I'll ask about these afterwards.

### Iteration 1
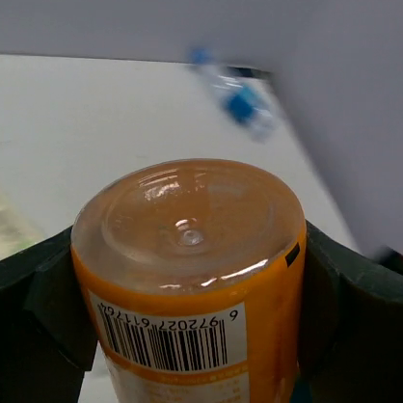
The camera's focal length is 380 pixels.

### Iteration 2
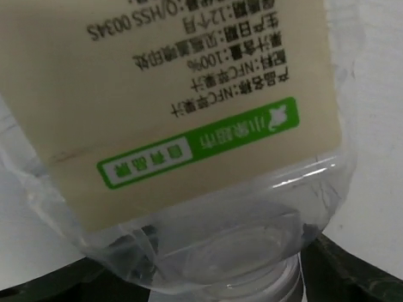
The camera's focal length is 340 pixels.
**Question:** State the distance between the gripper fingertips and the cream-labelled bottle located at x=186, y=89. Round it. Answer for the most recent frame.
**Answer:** About 10 cm.

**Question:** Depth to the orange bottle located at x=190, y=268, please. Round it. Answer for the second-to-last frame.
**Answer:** Looks like 9 cm.

